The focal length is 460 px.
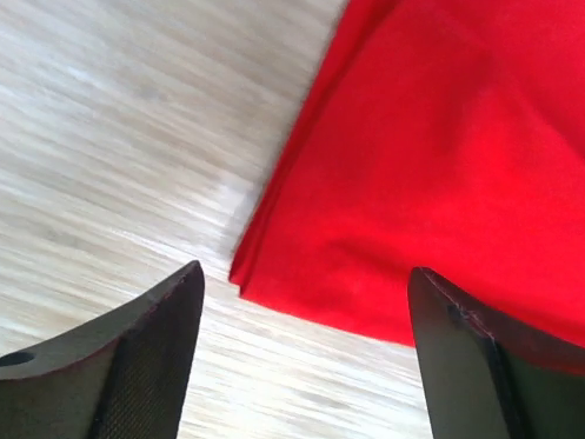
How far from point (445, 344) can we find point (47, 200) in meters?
0.151

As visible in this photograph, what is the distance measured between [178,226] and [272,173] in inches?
1.71

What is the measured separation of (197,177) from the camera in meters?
0.178

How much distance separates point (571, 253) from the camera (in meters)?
0.205

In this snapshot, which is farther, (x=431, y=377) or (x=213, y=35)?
(x=213, y=35)

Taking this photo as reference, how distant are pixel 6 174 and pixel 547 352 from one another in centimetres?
18.0

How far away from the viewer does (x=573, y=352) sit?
0.075 m

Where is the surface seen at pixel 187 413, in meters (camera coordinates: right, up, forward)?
(-0.053, -0.098, 0.236)

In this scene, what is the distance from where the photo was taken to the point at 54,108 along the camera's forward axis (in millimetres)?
163

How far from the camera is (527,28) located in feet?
0.520

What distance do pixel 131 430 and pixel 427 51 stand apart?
14.6 centimetres

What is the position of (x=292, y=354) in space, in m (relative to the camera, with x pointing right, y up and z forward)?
(0.000, -0.065, 0.222)

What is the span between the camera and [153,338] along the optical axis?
102 millimetres

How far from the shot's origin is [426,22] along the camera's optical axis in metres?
0.156

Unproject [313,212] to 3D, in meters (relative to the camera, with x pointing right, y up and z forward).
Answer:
(0.009, 0.003, 0.186)

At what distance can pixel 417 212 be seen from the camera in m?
0.189

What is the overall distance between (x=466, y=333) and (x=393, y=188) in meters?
0.097

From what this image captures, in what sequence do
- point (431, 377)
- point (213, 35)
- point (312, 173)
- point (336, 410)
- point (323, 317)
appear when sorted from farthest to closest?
1. point (336, 410)
2. point (323, 317)
3. point (312, 173)
4. point (213, 35)
5. point (431, 377)

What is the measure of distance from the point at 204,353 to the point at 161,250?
0.058m

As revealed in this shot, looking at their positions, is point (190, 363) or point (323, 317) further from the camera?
point (323, 317)

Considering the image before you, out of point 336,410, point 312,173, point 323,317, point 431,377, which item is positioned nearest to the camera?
point 431,377

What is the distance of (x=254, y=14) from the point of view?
153 mm

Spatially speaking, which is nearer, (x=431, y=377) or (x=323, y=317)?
(x=431, y=377)
